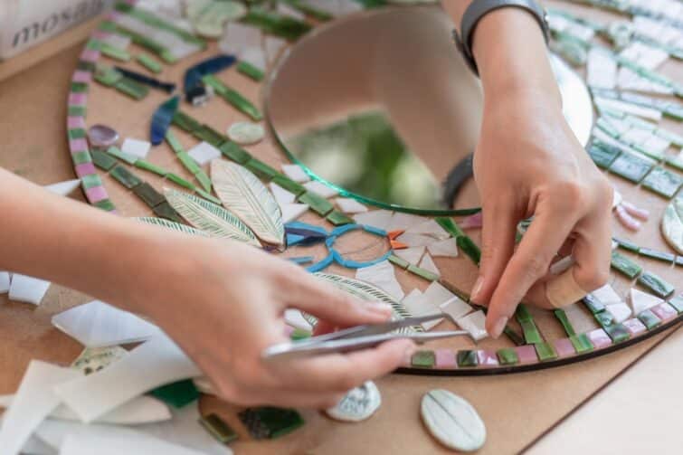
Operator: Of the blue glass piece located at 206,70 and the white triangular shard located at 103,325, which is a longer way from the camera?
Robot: The blue glass piece.
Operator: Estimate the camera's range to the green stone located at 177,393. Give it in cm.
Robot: 58.5 centimeters.
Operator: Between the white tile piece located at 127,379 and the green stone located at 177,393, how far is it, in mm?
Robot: 25 millimeters.
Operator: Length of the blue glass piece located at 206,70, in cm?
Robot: 3.7 centimeters.
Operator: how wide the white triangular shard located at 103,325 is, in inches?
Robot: 0.9 inches.
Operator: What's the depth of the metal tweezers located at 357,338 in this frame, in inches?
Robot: 22.1 inches.
